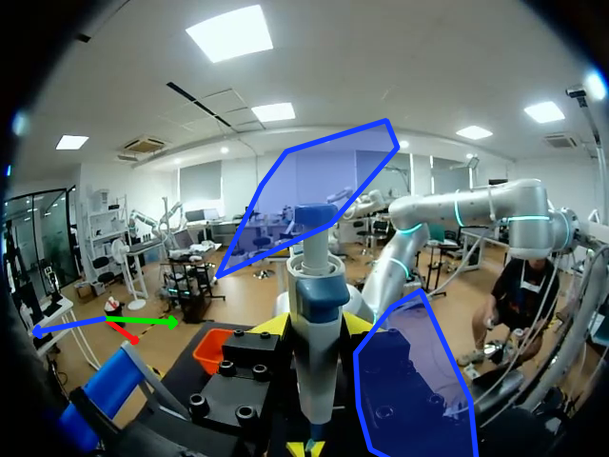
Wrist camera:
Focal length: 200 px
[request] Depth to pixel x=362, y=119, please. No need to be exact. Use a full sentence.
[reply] The distance between the lens and pixel x=362, y=119 is 3.0 m.
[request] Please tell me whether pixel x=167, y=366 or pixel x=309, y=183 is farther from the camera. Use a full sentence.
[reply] Given pixel x=167, y=366 and pixel x=309, y=183, the farther one from the lens is pixel x=309, y=183.
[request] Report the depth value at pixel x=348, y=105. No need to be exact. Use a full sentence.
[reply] Along the camera's viewing axis, pixel x=348, y=105 is 2.5 m out.
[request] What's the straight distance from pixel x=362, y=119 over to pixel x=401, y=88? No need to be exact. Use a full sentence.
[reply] The Euclidean distance from pixel x=362, y=119 to pixel x=401, y=88 measures 1.3 m.
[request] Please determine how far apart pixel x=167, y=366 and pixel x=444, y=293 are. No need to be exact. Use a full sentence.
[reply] The vector from pixel x=167, y=366 to pixel x=444, y=293 has a length of 3.3 m.
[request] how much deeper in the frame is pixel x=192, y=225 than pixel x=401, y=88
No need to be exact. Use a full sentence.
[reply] The difference in camera distance, pixel x=192, y=225 minus pixel x=401, y=88, is 3.1 m.
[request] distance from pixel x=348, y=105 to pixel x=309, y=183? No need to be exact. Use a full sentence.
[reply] The distance from pixel x=348, y=105 to pixel x=309, y=183 is 2.7 m.
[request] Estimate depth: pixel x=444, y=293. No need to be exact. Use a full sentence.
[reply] By my estimate, pixel x=444, y=293 is 2.3 m from the camera.
